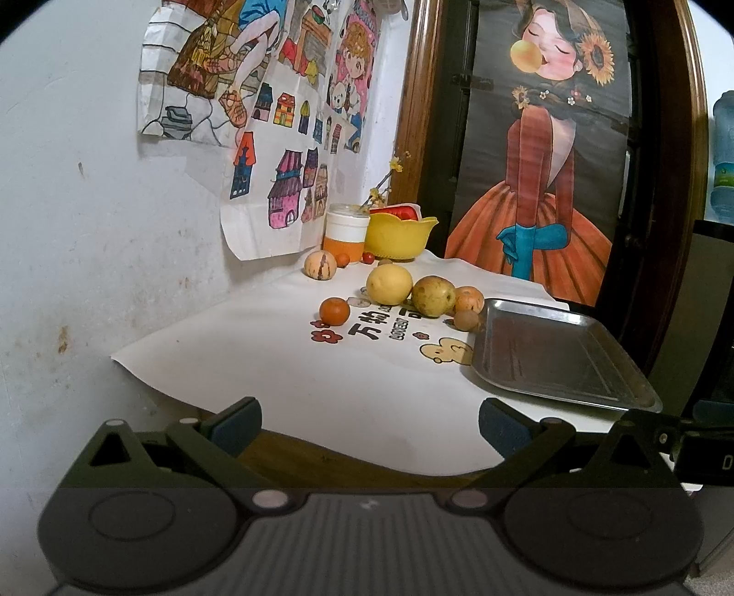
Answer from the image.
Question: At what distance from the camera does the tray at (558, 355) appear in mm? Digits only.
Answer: 369

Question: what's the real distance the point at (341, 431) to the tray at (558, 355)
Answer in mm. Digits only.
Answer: 300

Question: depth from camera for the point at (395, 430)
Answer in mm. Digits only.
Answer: 212

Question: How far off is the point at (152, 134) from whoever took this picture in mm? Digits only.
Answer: 207

